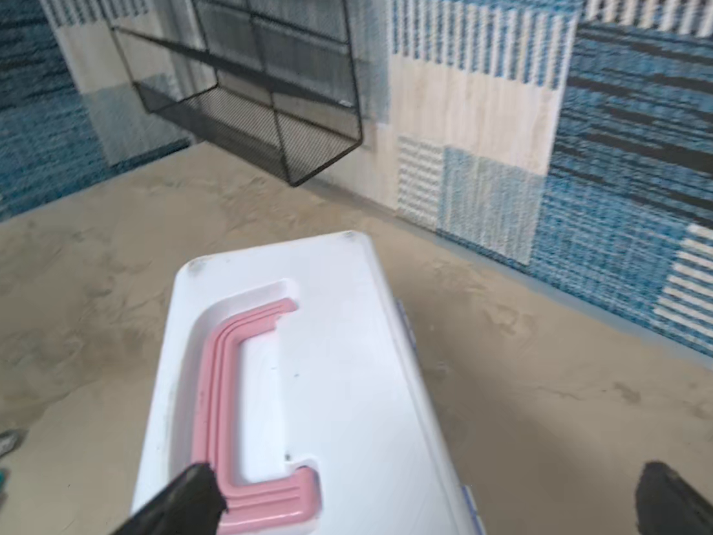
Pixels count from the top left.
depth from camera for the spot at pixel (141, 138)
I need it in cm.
~80.1cm
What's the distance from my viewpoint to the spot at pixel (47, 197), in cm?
~74.2cm
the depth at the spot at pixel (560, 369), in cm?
~37.8cm
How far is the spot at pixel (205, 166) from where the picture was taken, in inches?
~28.9in
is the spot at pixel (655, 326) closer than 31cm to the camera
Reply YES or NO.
NO
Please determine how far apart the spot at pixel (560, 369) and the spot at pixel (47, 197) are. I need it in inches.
~30.0in
